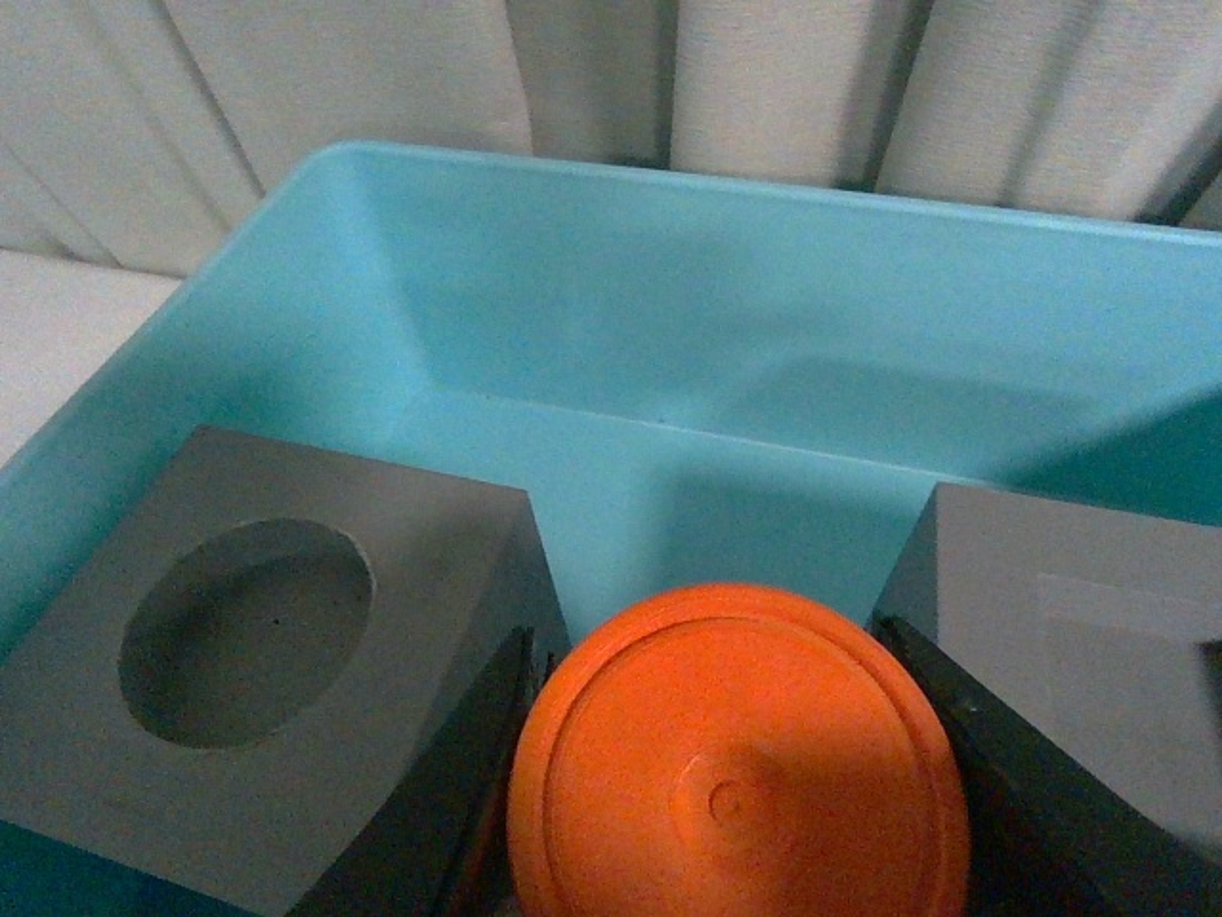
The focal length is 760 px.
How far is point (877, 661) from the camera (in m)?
0.08
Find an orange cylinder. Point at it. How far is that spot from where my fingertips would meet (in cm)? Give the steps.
Where the fingertips would meet: at (672, 638), depth ≈ 10.0 cm
Orange cylinder: at (736, 755), depth ≈ 8.0 cm
Ahead = object depth − fingertip depth = 8.0 − 10.0 = -2.0 cm
Right of the fingertips ≈ 0.5 cm
Down from the fingertips ≈ 0.8 cm
Total distance = √(ahead² + right² + down²) = √((-2.0)² + 0.5² + 0.8²) = 2.2 cm
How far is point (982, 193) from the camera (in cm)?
21.4
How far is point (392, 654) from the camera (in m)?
0.15
